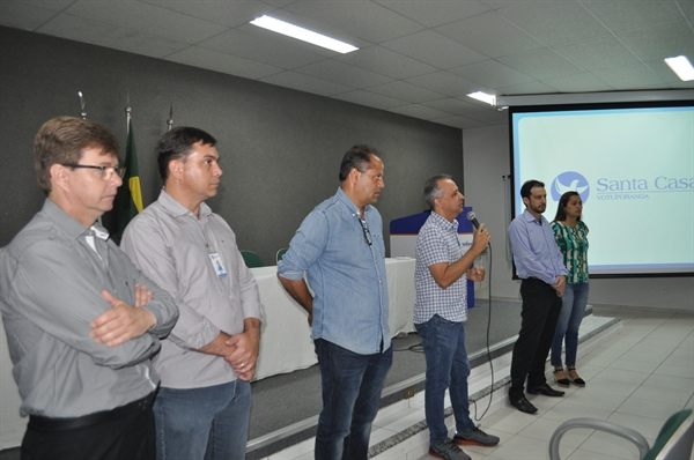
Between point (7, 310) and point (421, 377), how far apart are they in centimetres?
286

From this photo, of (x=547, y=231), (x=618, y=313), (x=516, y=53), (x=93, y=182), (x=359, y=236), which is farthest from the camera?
(x=618, y=313)

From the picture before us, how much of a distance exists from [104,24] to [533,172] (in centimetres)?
448

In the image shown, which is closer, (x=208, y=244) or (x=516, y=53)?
(x=208, y=244)

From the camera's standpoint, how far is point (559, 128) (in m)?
5.73

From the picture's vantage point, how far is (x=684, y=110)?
18.6 feet

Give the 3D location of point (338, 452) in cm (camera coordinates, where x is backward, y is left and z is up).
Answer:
(-202, 3, -89)

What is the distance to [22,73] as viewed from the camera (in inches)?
156

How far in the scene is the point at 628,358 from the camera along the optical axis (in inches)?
195

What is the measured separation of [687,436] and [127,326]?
4.22ft

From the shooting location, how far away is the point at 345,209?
2.10m

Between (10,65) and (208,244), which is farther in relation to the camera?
(10,65)

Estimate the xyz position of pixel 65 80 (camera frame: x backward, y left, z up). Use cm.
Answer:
(-419, 232, 123)

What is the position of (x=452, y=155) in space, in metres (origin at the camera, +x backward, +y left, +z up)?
(-8.80, -1.83, 1.29)

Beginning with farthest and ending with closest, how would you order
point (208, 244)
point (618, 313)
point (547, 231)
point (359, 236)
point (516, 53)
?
point (618, 313)
point (516, 53)
point (547, 231)
point (359, 236)
point (208, 244)

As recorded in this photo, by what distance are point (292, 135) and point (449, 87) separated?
1985mm

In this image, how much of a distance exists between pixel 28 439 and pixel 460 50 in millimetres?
4612

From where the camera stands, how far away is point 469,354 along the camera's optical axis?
4.25 meters

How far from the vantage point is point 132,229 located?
1517 mm

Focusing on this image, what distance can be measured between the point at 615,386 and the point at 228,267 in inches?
147

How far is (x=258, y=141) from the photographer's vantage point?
571cm

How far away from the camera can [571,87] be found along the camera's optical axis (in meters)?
6.17

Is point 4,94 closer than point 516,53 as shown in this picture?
Yes
